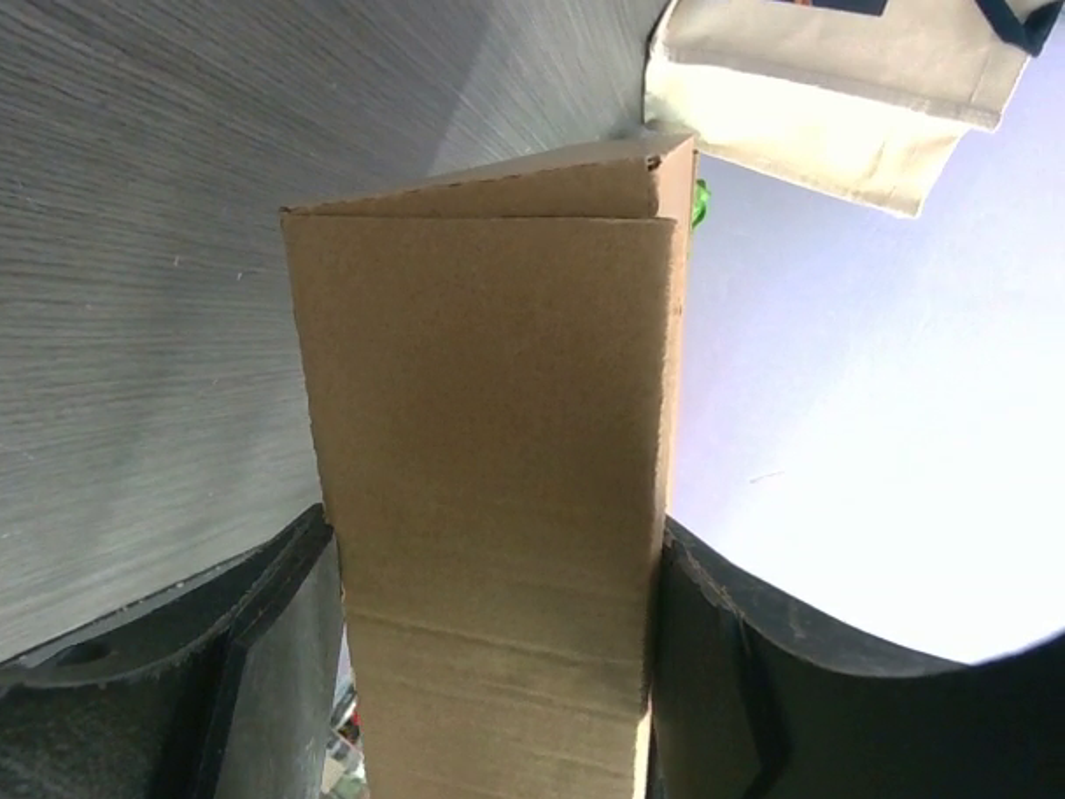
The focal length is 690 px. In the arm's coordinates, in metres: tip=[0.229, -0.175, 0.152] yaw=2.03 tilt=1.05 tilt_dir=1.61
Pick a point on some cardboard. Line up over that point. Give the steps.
Cardboard: at (487, 314)
Where the gripper would land: (26, 218)
Gap right in the picture ≈ 0.011 m
Gap up in the picture ≈ 0.061 m, ignoring height (the point only appears below the landing spot because of the viewpoint)
Picture right, in the arm's axes = (cos(yaw), sin(yaw)) = (cos(2.03), sin(2.03)) = (-0.443, 0.896)
Picture up, in the arm's axes = (-sin(yaw), cos(yaw)) = (-0.896, -0.443)
Move = gap right × picture right + gap up × picture up = 0.011 × (-0.443, 0.896) + 0.061 × (-0.896, -0.443) = (-0.060, -0.017) m
Target = tip + move = (0.229, -0.175) + (-0.060, -0.017) = (0.169, -0.192) m
Distance to move = √((-0.060)² + (-0.017)²) = 0.062 m
Already lined up (within 0.02 m)? 0.062 ≥ 0.02, so no
